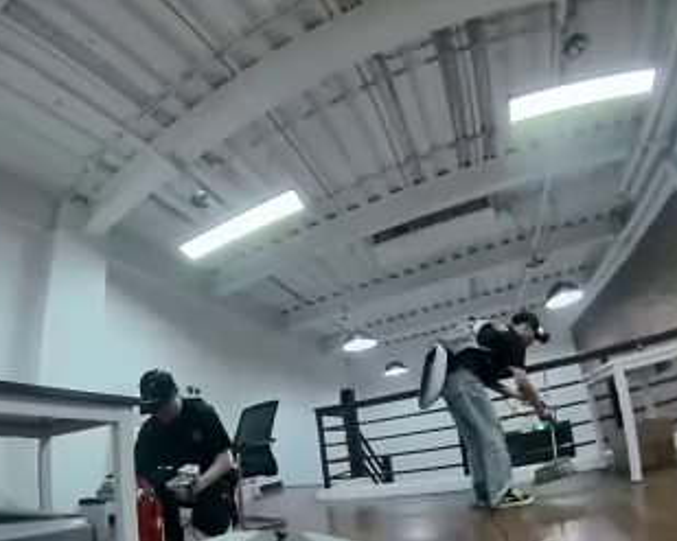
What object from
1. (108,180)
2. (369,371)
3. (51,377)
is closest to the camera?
(51,377)

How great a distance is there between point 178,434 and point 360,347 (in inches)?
148.09

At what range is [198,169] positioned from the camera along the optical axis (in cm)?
290.7

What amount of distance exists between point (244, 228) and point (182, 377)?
1844mm

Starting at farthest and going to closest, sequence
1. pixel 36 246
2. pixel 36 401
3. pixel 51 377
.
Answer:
pixel 36 246
pixel 51 377
pixel 36 401

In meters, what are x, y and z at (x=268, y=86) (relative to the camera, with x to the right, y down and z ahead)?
(-0.418, -1.229, 2.133)

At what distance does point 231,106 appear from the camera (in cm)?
218.9

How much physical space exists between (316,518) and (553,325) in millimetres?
5760

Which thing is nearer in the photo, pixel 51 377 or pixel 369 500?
pixel 51 377

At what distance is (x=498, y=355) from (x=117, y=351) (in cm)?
322.9

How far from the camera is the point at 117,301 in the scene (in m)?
2.890

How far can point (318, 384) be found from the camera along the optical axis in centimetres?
609.1

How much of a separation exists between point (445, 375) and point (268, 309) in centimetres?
387.8

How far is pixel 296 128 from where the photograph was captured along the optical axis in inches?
111.38

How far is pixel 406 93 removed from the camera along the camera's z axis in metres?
2.723

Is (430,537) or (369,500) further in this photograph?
(369,500)

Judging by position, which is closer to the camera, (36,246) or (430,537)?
(430,537)

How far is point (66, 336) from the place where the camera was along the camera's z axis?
211.0 cm

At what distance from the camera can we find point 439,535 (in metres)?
1.339

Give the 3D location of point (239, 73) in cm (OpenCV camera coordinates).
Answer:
(-64.4, -144.4, 226.8)

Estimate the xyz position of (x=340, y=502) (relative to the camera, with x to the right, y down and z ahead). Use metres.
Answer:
(0.086, 2.145, 2.588)

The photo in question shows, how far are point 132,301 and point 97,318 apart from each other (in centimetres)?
62.9

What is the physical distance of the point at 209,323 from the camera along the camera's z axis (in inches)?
157.37
